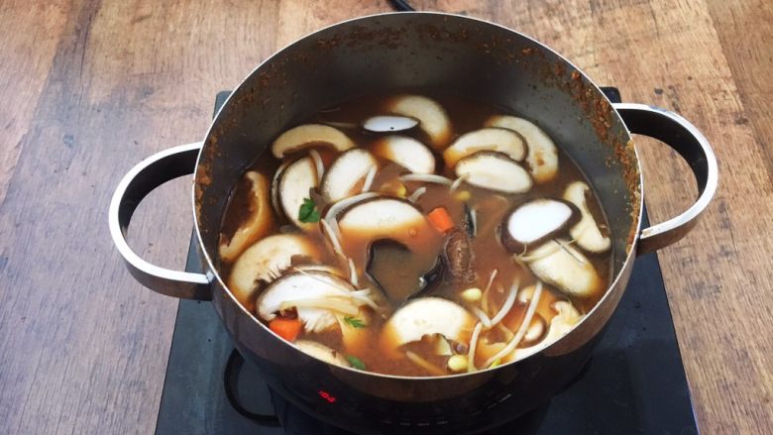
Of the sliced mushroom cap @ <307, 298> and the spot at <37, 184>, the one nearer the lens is the sliced mushroom cap @ <307, 298>.
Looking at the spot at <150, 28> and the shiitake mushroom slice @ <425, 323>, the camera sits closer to the shiitake mushroom slice @ <425, 323>.
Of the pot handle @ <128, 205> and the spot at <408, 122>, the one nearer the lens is the pot handle @ <128, 205>.
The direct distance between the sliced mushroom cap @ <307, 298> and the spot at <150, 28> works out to 33.5 cm.
